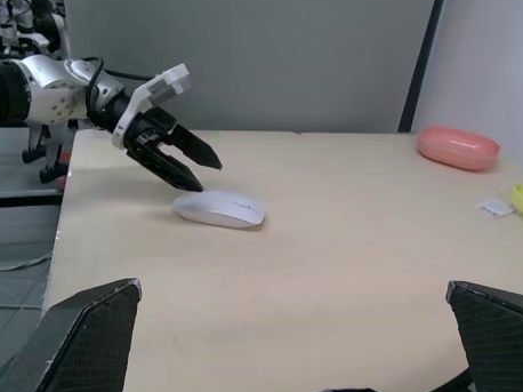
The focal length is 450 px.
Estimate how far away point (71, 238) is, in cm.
46.8
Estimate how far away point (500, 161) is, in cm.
83.7
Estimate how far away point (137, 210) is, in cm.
53.2
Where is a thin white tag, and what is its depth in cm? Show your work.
Location: (498, 208)
Endpoints: (484, 201), (509, 214)
Span in the image = √((509 − 484)² + (214 − 201)²) = 28 px
True span ≈ 4.0 cm
Distance = focal length × true span / span in the image = 450 × 4.0 / 28 = 64.3 cm
